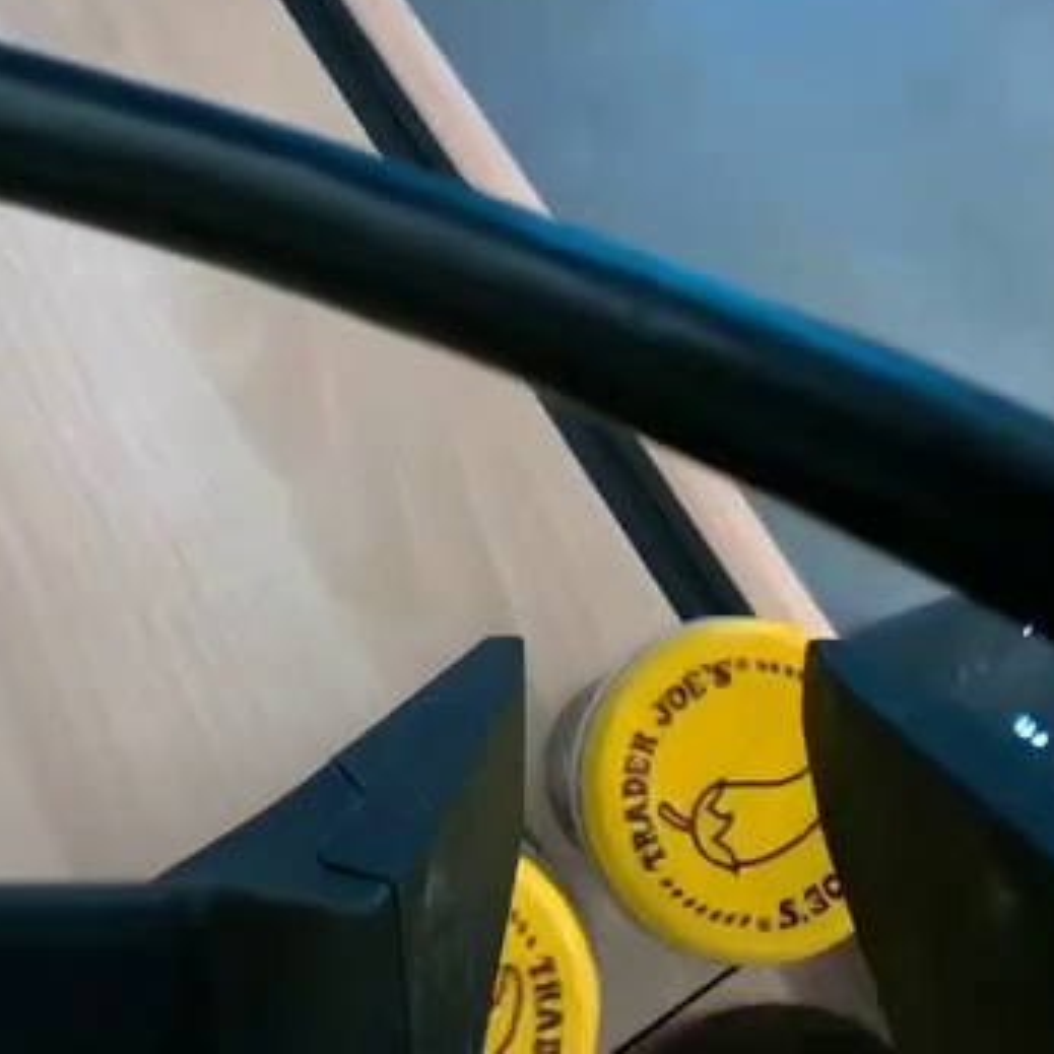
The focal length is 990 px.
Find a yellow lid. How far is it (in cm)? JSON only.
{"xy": [699, 799], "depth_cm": 14.1}
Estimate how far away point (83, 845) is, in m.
0.229
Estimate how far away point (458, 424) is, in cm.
26.2
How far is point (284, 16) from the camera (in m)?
0.288
